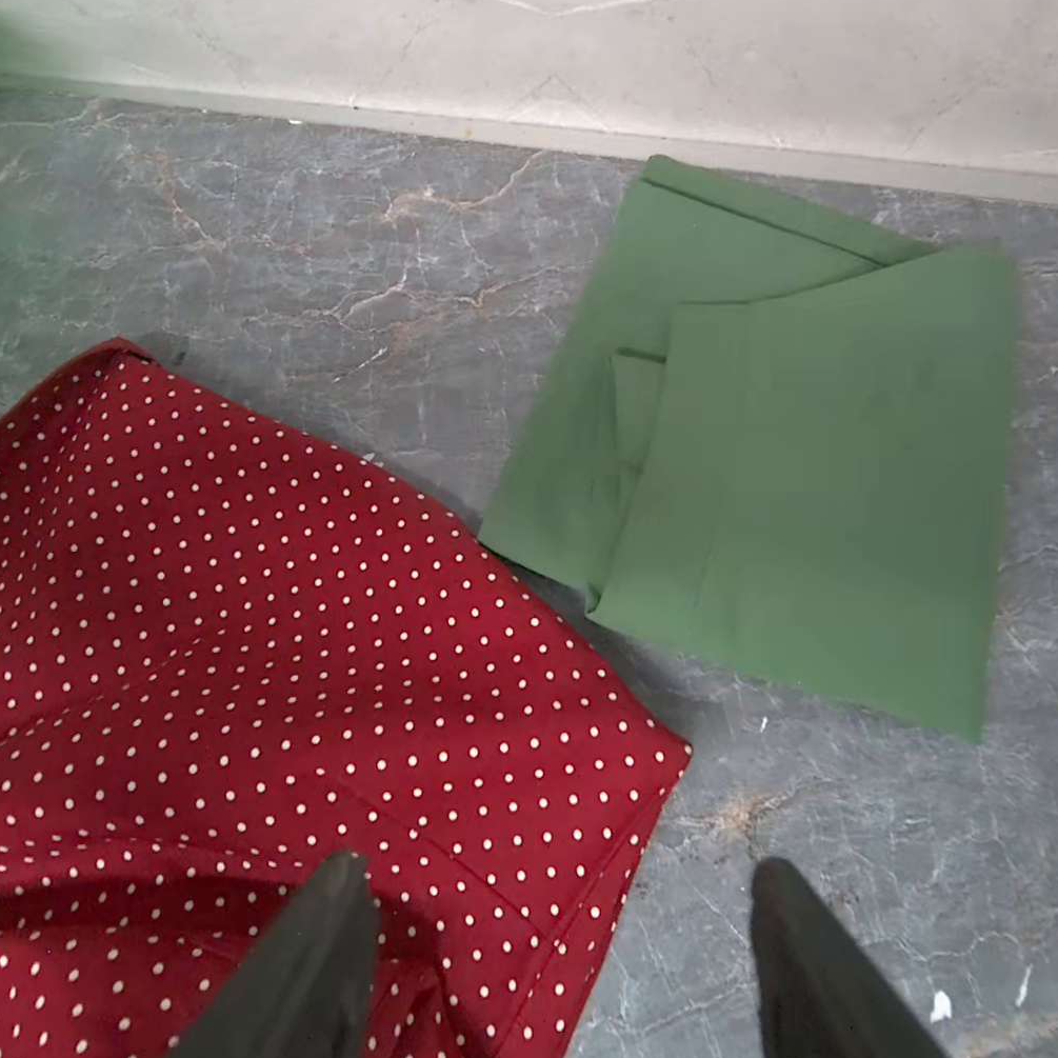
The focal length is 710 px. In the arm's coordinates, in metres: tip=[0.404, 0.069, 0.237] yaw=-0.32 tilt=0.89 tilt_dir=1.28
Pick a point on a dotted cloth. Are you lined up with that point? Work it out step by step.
Dotted cloth: at (183, 664)
Spot straight below the gripper: (583, 850)
Gap right in the image ≈ -0.183 m
Gap up in the image ≈ 0.070 m
Image right, in the arm's axes = (cos(yaw), sin(yaw)) = (cos(-0.32), sin(-0.32)) = (0.949, -0.315)
Image up, in the arm's axes = (-sin(yaw), cos(yaw)) = (0.315, 0.949)
Move = gap right × image right + gap up × image up = -0.183 × (0.949, -0.315) + 0.070 × (0.315, 0.949) = (-0.152, 0.124) m
Target = tip + move = (0.404, 0.069) + (-0.152, 0.124) = (0.252, 0.193) m
Length of the move = √((-0.152)² + 0.124²) = 0.196 m
Lined up (within 0.02 m)? 0.196 ≥ 0.02, so no
